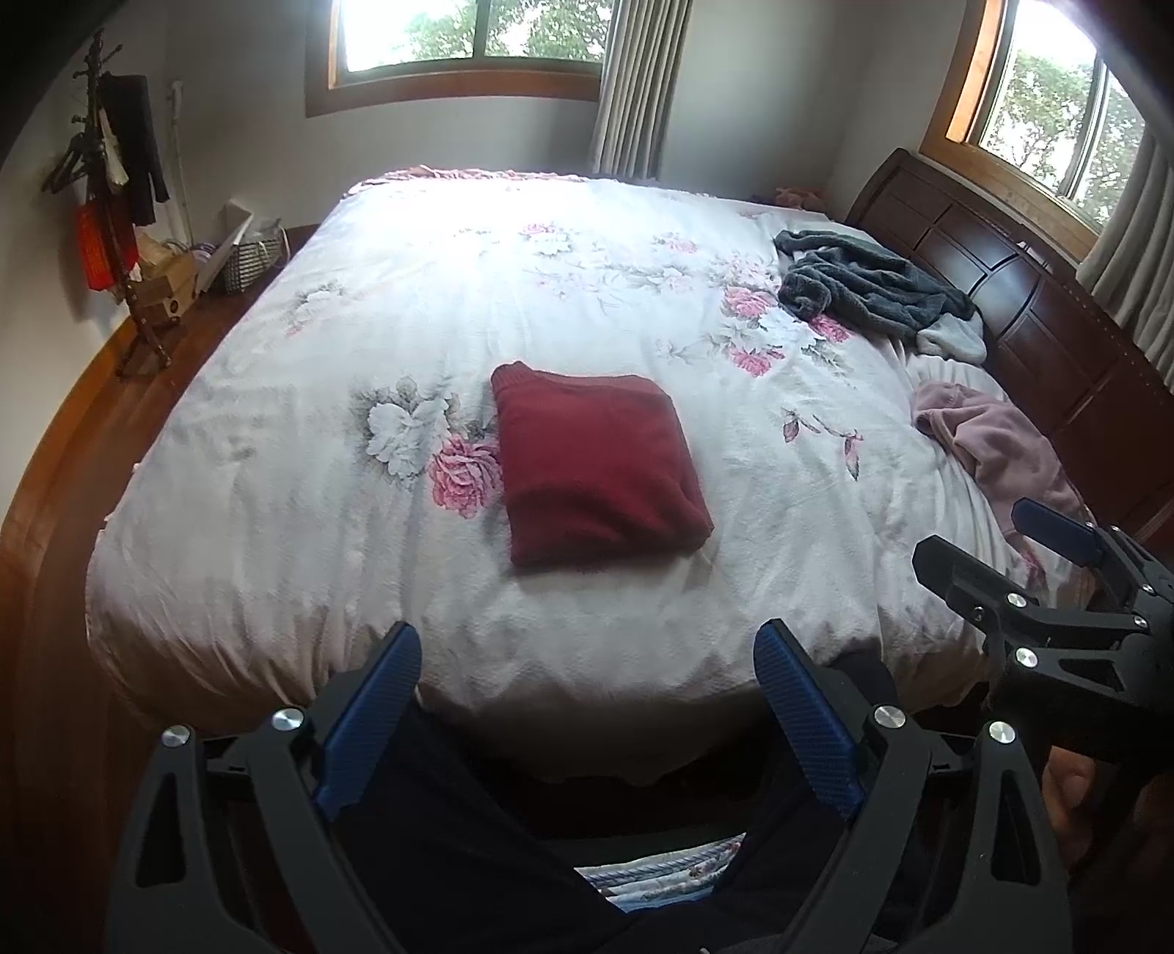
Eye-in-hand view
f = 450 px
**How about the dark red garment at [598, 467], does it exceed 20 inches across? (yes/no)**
No.

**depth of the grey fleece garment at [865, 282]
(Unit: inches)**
36.2

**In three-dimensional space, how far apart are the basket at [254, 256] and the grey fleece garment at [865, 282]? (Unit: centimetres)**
250.3

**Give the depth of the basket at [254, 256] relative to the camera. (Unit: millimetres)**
1499

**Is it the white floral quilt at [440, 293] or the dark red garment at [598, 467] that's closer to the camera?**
dark red garment

